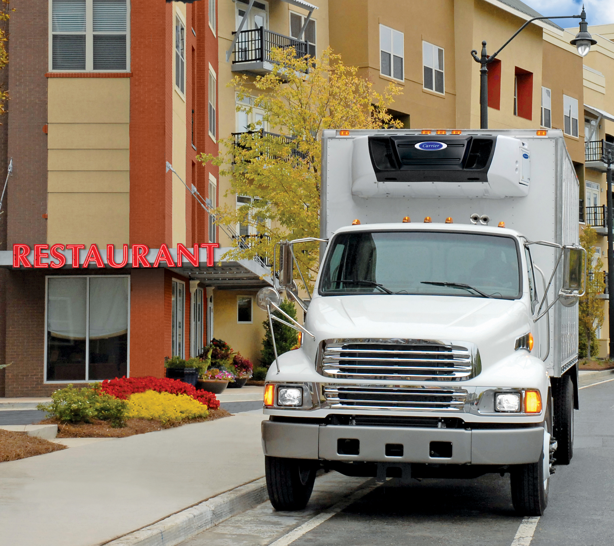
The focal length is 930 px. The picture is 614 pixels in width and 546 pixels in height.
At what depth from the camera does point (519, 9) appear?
43.2m

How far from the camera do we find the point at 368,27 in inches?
1380

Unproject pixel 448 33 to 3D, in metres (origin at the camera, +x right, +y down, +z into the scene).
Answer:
(5.96, -10.05, 39.16)

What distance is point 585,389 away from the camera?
89.9ft

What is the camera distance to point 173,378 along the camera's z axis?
23156mm

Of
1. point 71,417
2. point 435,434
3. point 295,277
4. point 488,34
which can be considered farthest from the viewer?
point 488,34

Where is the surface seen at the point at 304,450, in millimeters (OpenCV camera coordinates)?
(-23, 1441, 7574)

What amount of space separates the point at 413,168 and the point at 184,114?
17.5m

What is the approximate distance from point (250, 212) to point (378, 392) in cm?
2319

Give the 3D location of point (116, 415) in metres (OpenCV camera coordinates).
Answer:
(-2.89, 2.16, 14.14)

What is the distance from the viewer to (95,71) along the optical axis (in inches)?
928

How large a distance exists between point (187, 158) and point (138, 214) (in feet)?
13.8

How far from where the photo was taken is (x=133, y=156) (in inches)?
917

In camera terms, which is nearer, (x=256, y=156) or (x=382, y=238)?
(x=382, y=238)

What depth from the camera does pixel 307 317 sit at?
827 centimetres

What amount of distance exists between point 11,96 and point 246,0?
12.4m

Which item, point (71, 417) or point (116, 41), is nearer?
point (71, 417)

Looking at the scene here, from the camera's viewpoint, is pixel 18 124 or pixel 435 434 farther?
pixel 18 124

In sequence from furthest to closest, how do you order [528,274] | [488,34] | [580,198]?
[580,198], [488,34], [528,274]

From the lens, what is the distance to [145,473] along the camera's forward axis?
984cm

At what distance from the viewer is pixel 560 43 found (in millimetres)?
47125

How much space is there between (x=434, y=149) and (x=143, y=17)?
1558 centimetres

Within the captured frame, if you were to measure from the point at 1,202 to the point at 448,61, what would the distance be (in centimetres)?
2217
